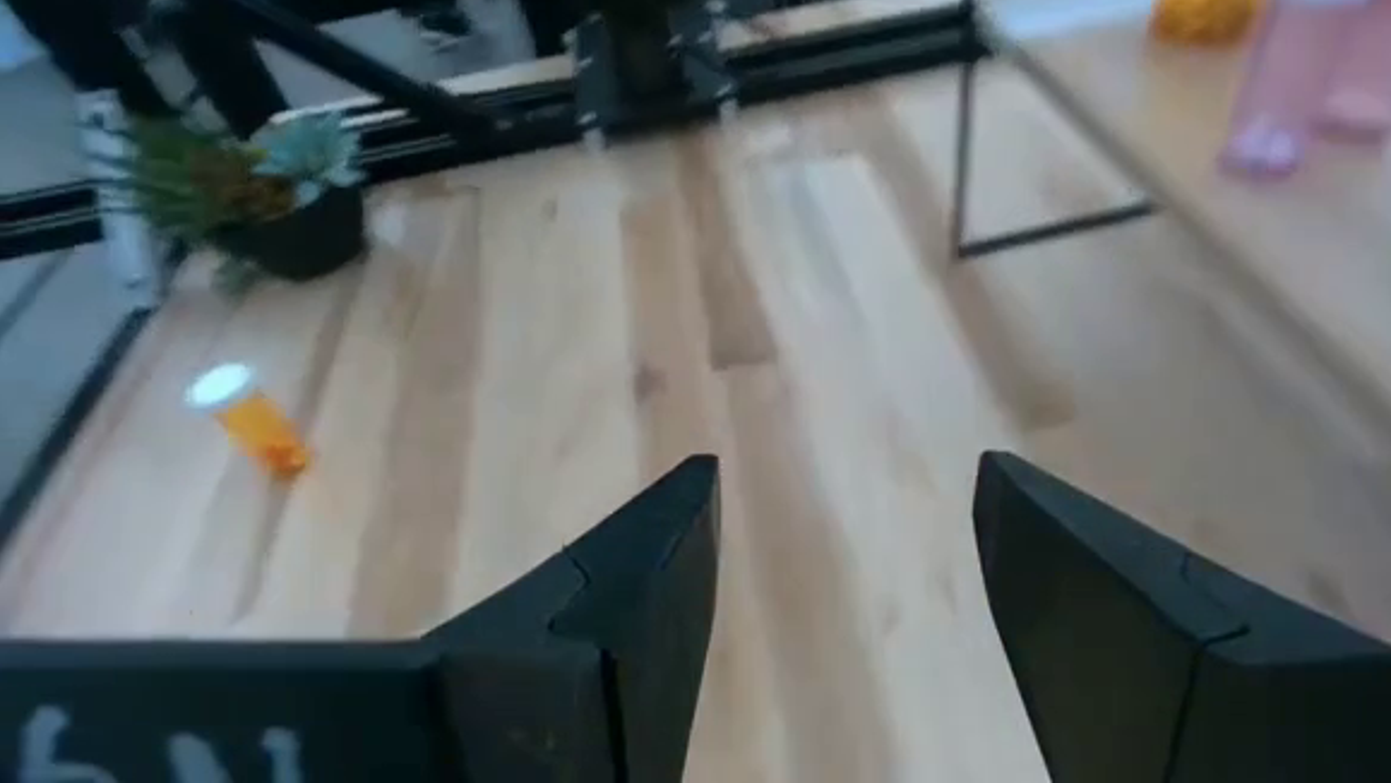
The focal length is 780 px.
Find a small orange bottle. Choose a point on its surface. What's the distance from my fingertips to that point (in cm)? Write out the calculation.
Where the fingertips would meet: at (853, 486), depth ≈ 10.9 cm
Small orange bottle: at (224, 395), depth ≈ 35.6 cm
Forward = object depth - fingertip depth = 35.6 - 10.9 = 24.7 cm
Right of the fingertips ≈ -26.7 cm
Down from the fingertips ≈ 0.1 cm
Distance = sqrt(forward^2 + right^2 + down^2) = sqrt(24.7^2 + (-26.7)^2 + 0.1^2) = 36.4 cm
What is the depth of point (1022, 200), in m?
0.49
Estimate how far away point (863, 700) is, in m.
0.29
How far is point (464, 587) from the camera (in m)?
0.34
